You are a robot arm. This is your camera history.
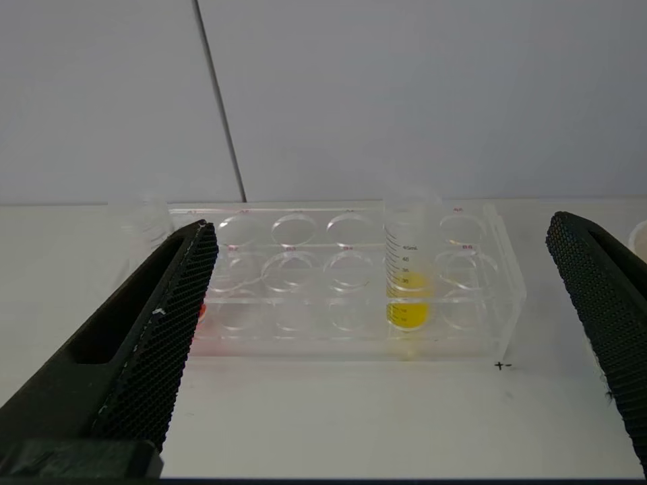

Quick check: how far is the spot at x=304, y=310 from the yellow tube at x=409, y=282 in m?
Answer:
about 0.098 m
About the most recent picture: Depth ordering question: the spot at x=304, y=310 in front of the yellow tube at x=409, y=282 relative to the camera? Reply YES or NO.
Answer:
NO
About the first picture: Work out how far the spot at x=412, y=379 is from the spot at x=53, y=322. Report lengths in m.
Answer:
about 0.273 m
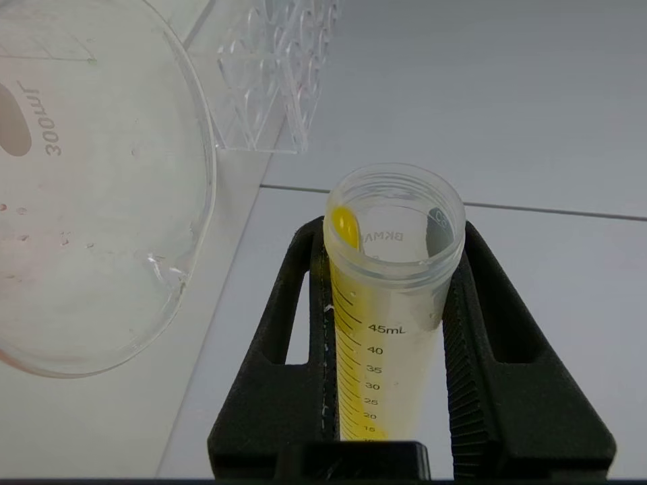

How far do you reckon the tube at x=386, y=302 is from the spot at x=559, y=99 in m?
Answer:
about 0.419 m
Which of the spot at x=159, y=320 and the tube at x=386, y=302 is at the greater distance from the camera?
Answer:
the spot at x=159, y=320
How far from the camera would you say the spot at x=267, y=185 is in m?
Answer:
about 0.456 m
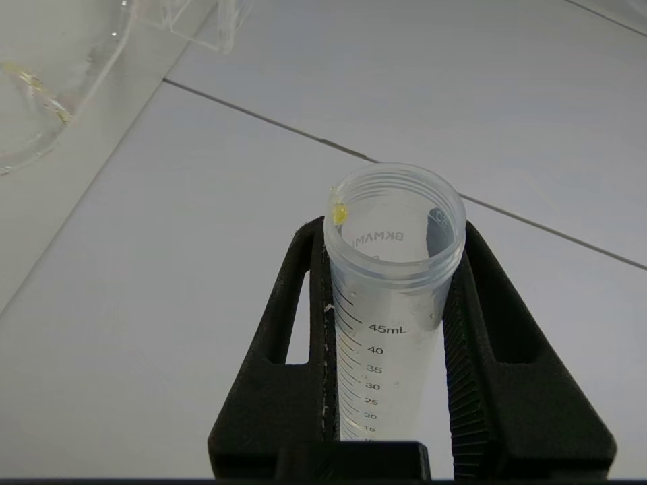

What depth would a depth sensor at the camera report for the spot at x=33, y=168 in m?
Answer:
about 0.276 m
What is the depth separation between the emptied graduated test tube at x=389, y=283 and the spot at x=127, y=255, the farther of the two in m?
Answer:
about 0.192 m
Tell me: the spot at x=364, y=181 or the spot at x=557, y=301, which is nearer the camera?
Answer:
the spot at x=364, y=181
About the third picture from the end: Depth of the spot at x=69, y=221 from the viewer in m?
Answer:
about 0.434 m
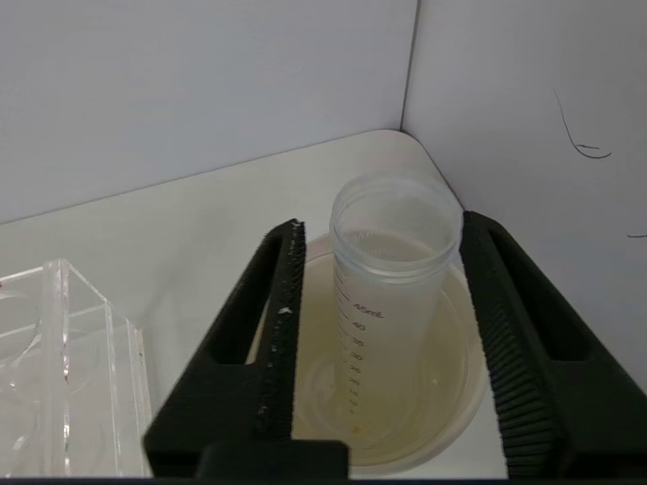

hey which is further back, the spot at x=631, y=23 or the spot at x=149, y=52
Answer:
the spot at x=149, y=52
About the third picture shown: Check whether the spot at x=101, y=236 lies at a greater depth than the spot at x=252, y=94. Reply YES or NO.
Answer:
NO
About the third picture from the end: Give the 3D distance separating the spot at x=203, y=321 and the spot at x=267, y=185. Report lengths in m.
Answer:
about 0.156 m
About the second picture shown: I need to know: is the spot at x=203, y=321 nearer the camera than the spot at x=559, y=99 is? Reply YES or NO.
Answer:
YES
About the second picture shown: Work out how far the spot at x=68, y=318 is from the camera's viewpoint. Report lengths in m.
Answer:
about 0.228 m
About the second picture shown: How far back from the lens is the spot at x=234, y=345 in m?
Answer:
about 0.365 m
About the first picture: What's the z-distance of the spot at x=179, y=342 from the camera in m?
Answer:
about 0.100 m
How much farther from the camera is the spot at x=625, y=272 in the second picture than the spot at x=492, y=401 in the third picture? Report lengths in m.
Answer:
0.242 m
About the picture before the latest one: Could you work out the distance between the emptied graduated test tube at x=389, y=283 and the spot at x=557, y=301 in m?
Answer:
about 0.307 m
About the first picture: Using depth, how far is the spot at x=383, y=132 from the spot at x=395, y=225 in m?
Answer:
about 0.169 m
